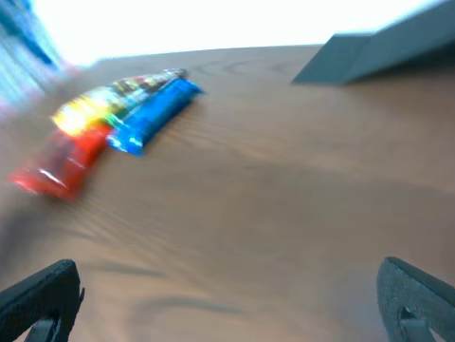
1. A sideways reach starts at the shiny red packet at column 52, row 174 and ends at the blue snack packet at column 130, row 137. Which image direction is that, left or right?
Right
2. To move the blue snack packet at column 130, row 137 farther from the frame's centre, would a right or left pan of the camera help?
Right
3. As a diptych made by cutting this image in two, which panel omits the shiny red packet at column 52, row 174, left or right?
Right
